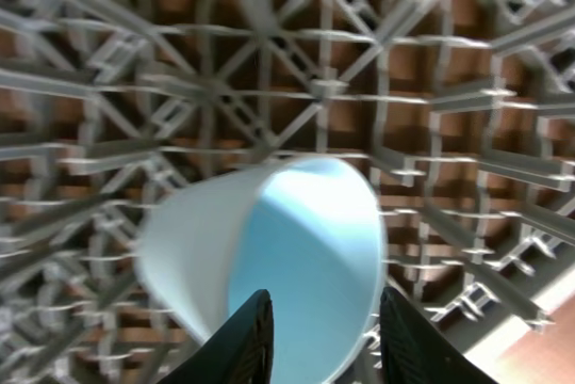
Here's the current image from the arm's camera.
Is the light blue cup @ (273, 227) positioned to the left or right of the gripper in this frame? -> Left
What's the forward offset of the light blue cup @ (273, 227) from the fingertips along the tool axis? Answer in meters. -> Approx. 0.063 m
